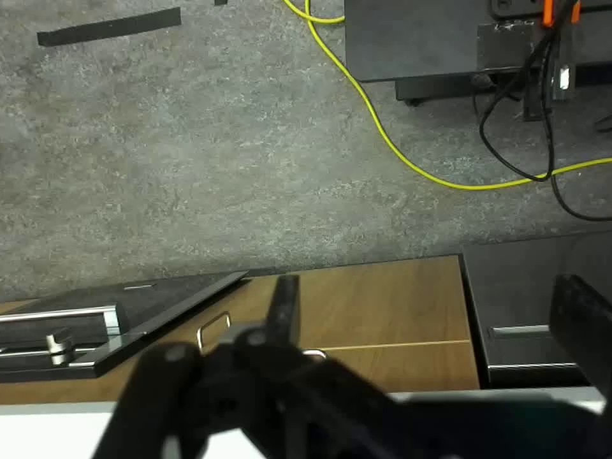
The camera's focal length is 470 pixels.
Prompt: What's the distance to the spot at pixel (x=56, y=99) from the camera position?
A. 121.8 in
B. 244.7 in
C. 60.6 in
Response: C.

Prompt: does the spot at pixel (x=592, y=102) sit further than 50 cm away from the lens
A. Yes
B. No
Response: A.

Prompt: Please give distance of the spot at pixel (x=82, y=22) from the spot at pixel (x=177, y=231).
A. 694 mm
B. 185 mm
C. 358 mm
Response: A.

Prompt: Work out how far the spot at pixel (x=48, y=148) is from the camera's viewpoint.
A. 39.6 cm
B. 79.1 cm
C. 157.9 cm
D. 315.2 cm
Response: C.

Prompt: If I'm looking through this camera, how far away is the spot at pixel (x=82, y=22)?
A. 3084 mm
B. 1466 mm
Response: B.

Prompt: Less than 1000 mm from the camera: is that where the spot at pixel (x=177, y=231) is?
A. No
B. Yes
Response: A.

